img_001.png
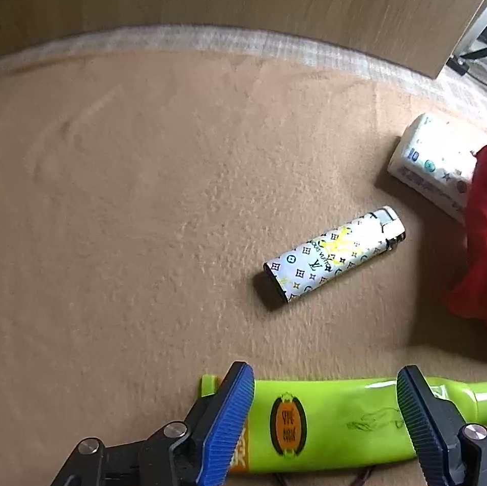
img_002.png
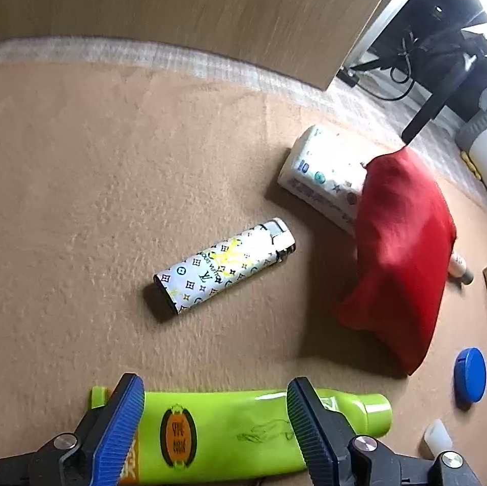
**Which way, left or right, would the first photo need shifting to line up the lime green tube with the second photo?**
left

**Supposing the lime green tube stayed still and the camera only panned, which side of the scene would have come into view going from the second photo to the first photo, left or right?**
left

